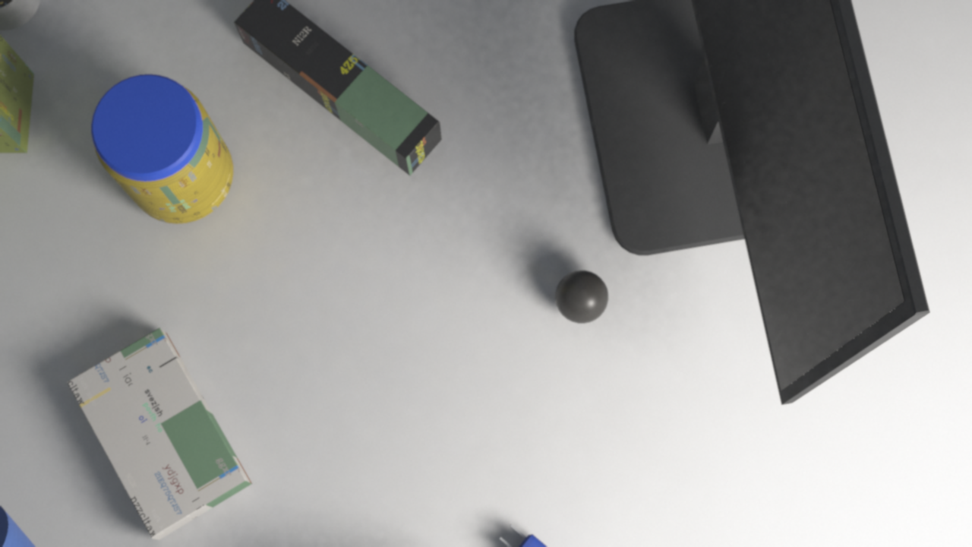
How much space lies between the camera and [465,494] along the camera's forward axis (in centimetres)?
107.5

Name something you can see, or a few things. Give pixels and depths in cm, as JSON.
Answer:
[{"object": "box", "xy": [339, 82], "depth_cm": 110.7}, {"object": "jar", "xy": [162, 148], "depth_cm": 101.1}]

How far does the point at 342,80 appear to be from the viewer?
3.632 feet

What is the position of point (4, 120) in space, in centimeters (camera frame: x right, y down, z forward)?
(-38.3, -12.2, 108.8)

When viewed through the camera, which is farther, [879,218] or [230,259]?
[230,259]

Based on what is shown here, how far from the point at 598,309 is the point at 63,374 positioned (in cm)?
43.2

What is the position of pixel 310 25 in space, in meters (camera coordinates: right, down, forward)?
(-0.144, -0.203, 1.118)

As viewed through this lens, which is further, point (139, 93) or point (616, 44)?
point (616, 44)

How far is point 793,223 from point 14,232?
63.9 cm

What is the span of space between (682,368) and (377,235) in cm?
27.1

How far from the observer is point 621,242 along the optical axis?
1.112 m

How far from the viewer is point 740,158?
0.979 meters

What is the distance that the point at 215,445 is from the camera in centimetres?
105.9

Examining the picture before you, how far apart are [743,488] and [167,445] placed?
45.1cm

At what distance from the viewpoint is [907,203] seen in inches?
44.40

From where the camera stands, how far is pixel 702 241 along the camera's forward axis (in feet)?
3.645

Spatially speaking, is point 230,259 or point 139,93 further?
point 230,259

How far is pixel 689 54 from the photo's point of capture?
1.149 metres
